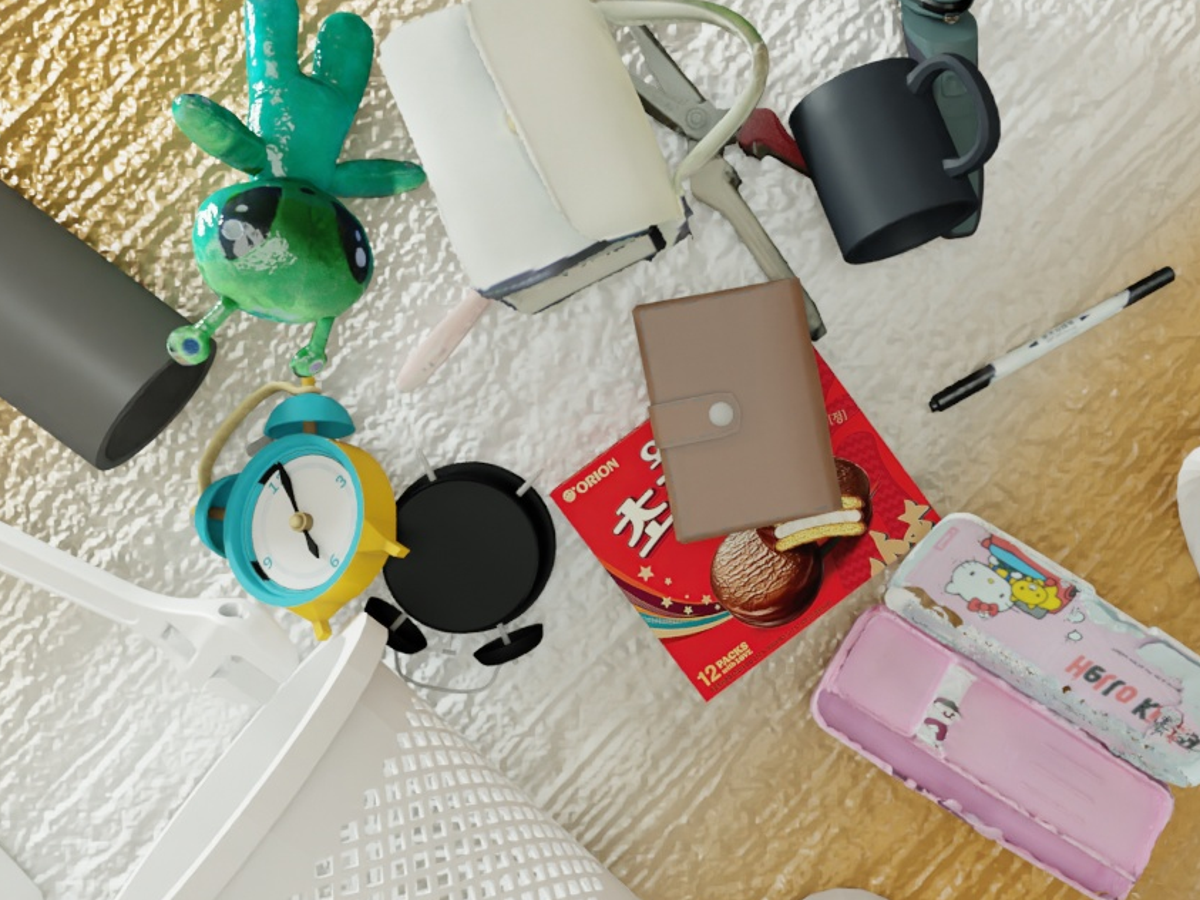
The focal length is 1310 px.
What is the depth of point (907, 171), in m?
0.60
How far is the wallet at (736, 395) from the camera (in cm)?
65.1
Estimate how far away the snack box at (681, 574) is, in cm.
67.9
